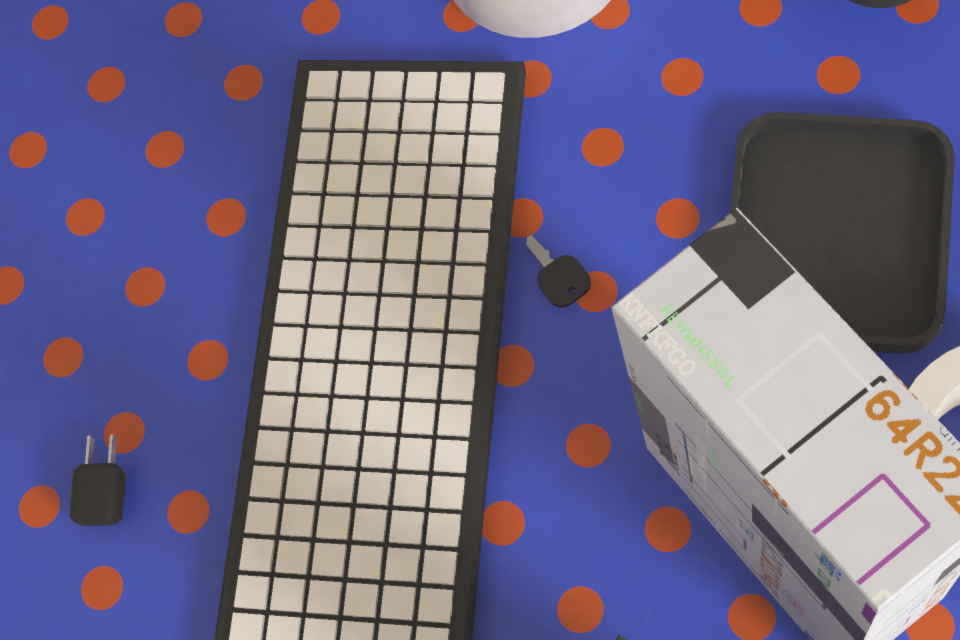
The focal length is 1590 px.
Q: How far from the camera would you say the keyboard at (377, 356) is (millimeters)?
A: 832 mm, roughly.
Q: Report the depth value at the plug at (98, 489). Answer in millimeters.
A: Approximately 831 mm.
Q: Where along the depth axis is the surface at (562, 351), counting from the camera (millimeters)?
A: I'd say 835 mm.
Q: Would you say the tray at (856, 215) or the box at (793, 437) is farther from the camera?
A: The tray is more distant.
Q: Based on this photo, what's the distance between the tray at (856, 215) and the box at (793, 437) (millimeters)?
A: Straight line: 283 mm.
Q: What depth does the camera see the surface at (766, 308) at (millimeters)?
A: 595 mm.
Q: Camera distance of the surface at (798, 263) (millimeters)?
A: Estimated at 826 mm.
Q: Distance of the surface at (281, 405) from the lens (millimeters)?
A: The surface at (281, 405) sits about 832 mm away.
